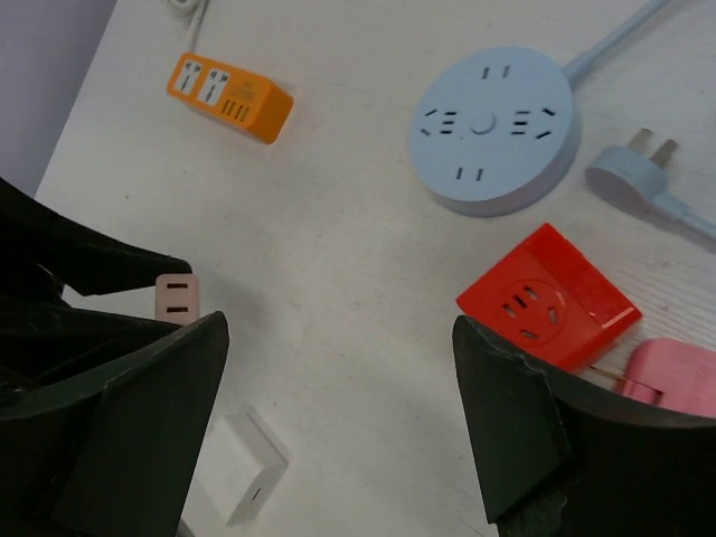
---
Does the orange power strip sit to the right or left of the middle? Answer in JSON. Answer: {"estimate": "left"}
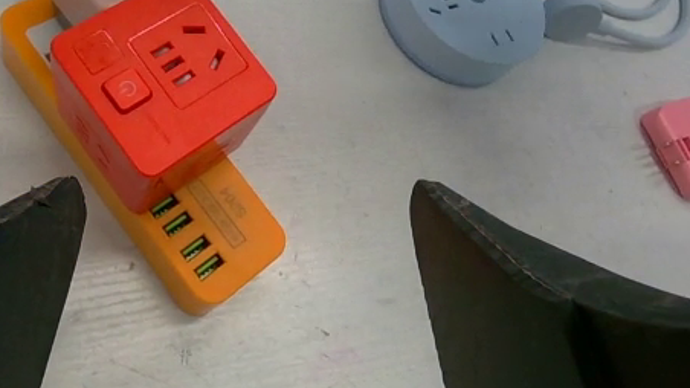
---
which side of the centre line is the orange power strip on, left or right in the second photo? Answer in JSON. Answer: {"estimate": "left"}
